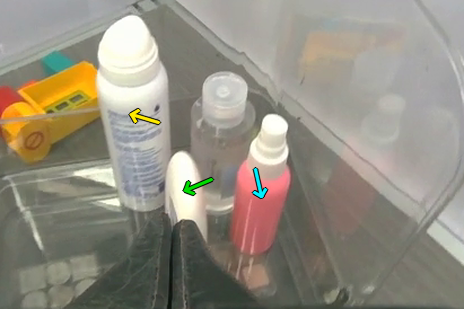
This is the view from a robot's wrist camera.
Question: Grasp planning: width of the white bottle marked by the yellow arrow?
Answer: around 4.0 cm

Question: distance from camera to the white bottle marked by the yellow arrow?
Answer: around 28.7 cm

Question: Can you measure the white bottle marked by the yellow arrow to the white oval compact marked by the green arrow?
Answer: around 5.5 cm

